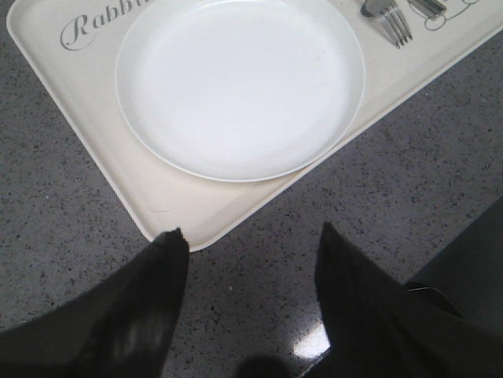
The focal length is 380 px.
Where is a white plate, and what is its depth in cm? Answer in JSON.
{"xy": [238, 90], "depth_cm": 30.6}
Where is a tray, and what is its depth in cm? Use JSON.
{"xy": [68, 39], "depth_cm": 32.7}
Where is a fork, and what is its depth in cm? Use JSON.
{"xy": [391, 12], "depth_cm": 32.1}
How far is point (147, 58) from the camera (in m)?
0.312
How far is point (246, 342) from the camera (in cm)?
23.8
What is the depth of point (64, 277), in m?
0.254
